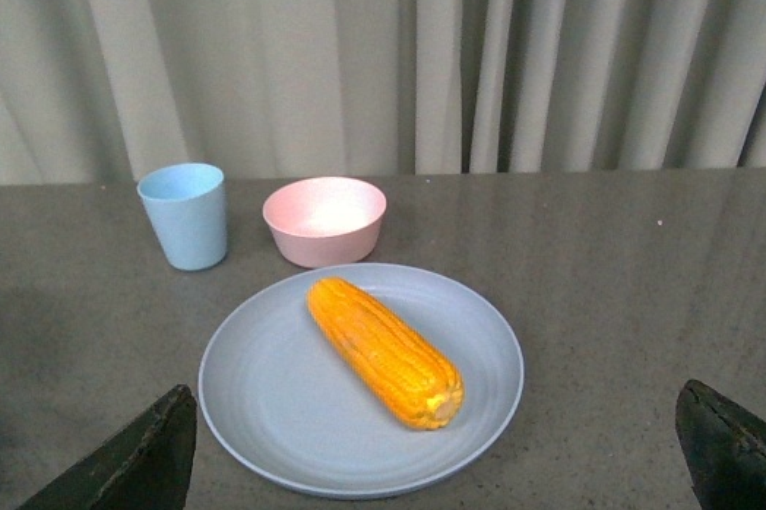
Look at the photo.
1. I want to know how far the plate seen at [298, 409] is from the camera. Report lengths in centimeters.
39.9 centimeters
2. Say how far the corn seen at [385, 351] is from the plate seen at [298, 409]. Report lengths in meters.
0.073 meters
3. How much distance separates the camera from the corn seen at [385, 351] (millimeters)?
387 millimeters
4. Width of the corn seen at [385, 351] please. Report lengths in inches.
1.9 inches
